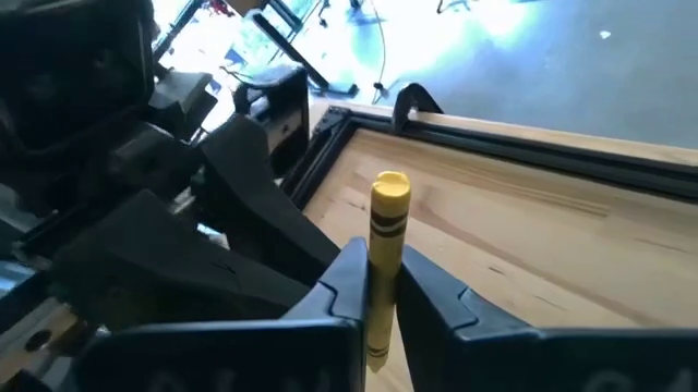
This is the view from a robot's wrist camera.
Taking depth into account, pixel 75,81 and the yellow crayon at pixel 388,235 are 0.10 metres apart.
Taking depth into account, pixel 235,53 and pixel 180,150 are 3.42 metres apart.
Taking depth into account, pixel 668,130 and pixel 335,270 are 1.40 metres apart.
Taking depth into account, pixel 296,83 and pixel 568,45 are 1.69 metres apart.
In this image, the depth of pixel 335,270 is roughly 0.08 metres.
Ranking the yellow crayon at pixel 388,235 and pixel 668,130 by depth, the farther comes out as pixel 668,130.
